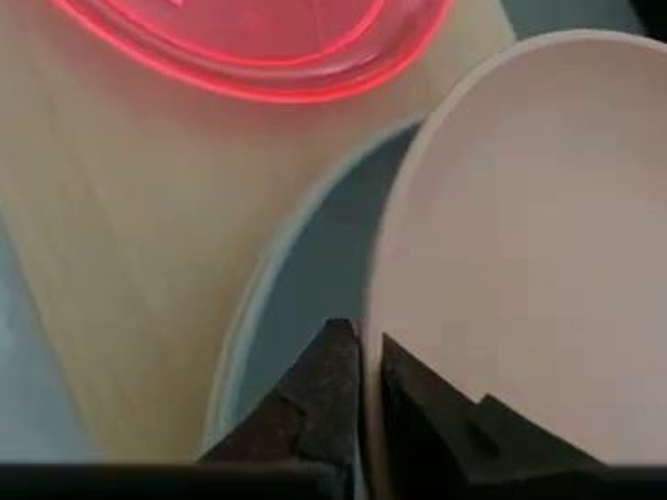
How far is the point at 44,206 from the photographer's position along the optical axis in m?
0.140

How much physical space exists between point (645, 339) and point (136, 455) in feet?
0.432

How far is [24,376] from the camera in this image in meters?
0.258

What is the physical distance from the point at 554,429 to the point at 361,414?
64 millimetres

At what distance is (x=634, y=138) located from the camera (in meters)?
0.170

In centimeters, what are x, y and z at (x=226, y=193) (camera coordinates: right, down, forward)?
(-2.9, -1.6, 16.2)

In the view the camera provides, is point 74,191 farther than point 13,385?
No

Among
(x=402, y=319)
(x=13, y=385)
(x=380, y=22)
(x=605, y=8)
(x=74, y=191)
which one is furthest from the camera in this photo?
(x=605, y=8)

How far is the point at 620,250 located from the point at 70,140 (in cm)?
14.7

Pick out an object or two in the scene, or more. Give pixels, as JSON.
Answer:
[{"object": "pale grey-green plate", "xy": [303, 303]}]

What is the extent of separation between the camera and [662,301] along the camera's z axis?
6.56 inches

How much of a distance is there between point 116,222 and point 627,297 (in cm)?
13.4

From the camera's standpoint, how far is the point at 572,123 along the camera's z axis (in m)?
0.160

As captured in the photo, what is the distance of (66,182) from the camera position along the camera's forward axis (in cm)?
14.3

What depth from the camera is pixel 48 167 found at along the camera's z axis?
0.142 m

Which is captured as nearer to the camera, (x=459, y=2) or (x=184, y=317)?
(x=184, y=317)

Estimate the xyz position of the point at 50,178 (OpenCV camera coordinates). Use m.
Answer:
(-0.069, -0.017, 0.142)

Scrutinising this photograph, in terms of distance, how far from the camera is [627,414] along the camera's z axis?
0.484 feet
